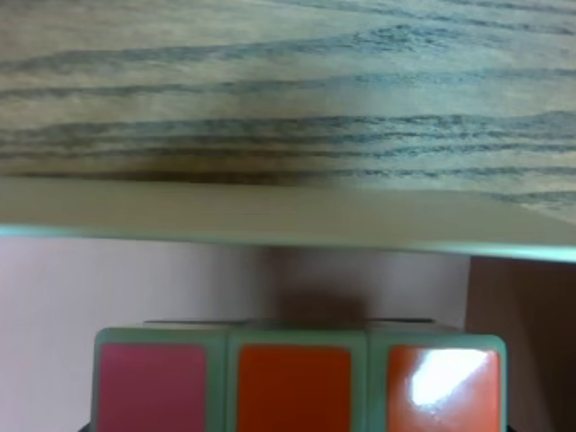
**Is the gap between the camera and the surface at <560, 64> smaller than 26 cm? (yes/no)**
Yes.

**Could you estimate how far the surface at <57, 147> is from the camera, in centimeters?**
16.6

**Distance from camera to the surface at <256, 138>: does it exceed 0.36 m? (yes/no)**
No.

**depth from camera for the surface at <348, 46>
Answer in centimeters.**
15.8

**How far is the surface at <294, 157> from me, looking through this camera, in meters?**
0.163

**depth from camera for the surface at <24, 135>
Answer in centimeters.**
16.6

